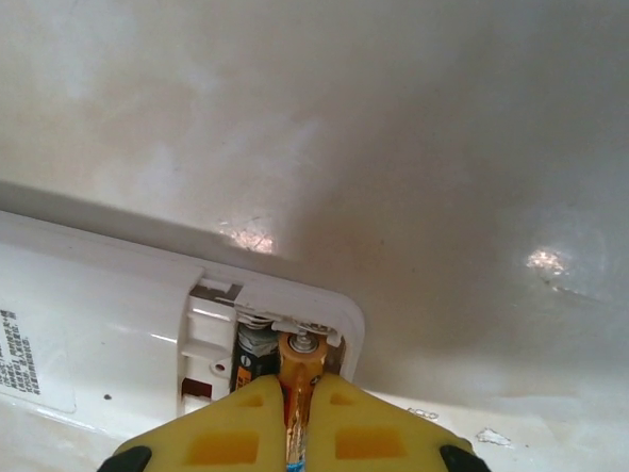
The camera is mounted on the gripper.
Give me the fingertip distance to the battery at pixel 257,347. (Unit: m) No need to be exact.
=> 0.02 metres
